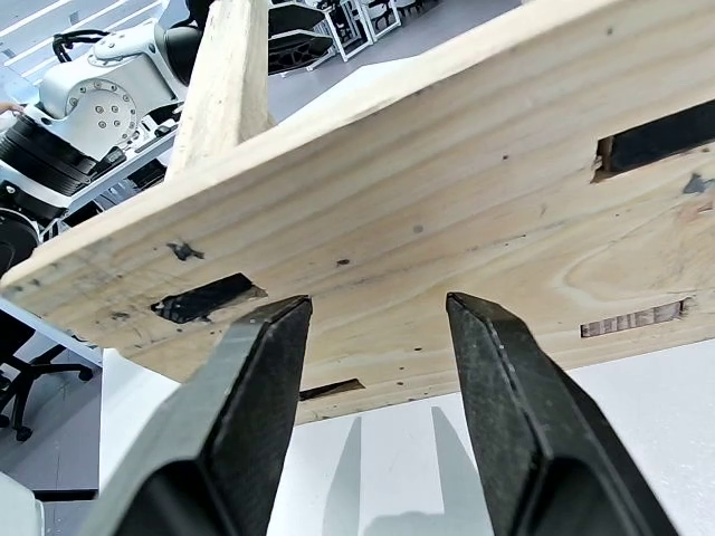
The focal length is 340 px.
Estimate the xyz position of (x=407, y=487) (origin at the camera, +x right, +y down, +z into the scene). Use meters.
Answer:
(0.016, 0.092, 0.154)

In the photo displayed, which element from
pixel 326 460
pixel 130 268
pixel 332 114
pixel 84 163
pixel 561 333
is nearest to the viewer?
pixel 332 114

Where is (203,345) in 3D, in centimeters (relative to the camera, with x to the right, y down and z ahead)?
(-6.1, 2.2, 12.3)

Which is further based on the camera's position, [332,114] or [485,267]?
[485,267]

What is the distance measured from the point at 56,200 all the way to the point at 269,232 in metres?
0.329

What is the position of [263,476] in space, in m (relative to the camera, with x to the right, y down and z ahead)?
(-0.022, 0.039, 0.068)

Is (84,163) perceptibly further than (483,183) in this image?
Yes

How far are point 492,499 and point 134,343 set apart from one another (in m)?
0.121

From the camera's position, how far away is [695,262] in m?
0.104

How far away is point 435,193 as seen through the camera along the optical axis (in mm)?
80

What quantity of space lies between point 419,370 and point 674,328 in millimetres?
102

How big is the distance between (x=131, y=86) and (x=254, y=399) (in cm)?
34.2

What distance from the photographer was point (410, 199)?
3.16 inches

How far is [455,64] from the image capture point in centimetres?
6.3

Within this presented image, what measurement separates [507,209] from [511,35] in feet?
0.123

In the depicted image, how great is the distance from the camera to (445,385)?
0.167 metres

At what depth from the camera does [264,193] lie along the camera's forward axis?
7.5 centimetres

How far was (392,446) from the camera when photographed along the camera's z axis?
16.9 cm

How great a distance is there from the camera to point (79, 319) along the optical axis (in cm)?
10.5

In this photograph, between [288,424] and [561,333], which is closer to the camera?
[288,424]

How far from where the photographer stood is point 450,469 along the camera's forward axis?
0.151 meters

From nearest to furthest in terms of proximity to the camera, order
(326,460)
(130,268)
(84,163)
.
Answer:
(130,268)
(326,460)
(84,163)
